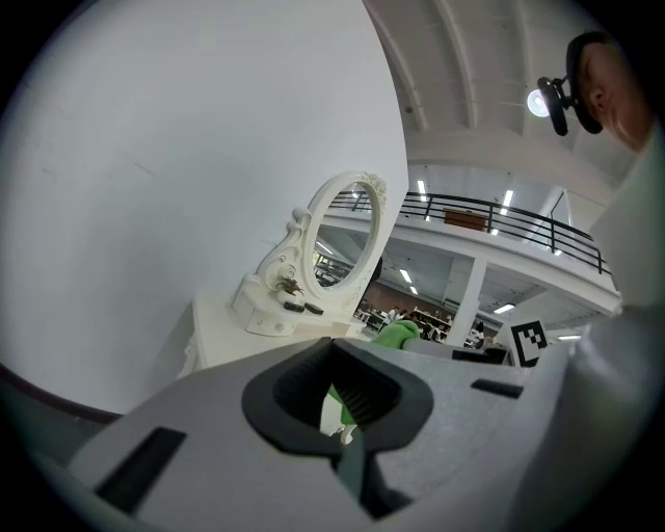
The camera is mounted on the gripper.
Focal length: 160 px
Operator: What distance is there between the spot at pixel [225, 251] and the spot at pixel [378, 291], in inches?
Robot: roughly 237.5 in
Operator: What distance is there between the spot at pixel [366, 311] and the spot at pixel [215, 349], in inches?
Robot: roughly 228.5 in
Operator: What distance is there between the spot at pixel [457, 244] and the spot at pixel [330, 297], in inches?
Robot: roughly 108.2 in
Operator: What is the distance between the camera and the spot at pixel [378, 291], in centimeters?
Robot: roughly 591.7 cm
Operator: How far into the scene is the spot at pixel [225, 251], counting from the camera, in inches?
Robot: roughly 16.4 in
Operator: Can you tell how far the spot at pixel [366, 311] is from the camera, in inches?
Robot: roughly 220.4 in
